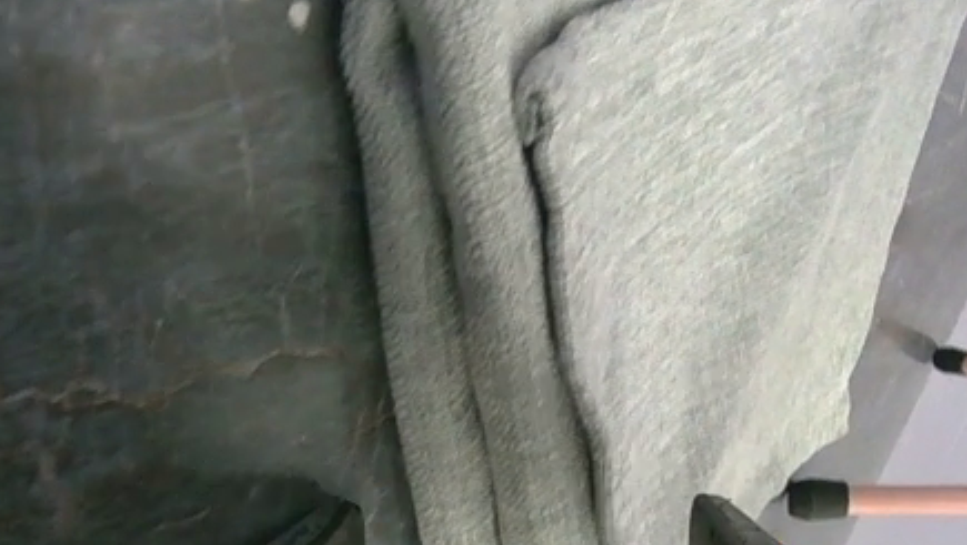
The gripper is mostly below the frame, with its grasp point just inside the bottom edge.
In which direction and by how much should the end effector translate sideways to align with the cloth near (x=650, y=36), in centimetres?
With respect to the gripper tips, the lateral displacement of the cloth near (x=650, y=36) is 2.0 cm right.

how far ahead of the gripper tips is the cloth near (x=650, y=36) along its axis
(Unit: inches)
Moving straight along its axis, the tool tip reaches the level of the cloth near (x=650, y=36) after 1.9 in.

